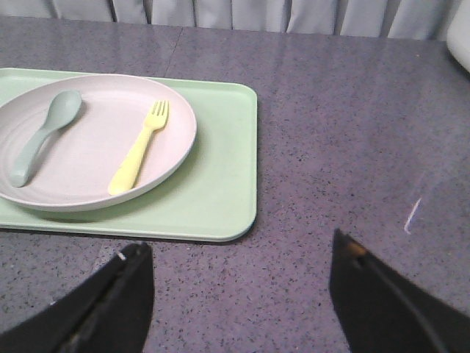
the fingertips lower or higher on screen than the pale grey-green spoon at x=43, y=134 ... lower
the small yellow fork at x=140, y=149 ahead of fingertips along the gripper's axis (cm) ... 28.0
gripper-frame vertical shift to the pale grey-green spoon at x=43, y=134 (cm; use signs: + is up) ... -3.4
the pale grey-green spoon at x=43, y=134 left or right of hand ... left
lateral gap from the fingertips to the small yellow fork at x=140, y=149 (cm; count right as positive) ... -10.6
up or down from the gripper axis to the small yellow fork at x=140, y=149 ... down
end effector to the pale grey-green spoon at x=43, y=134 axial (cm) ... 28.4
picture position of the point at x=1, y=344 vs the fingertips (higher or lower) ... lower
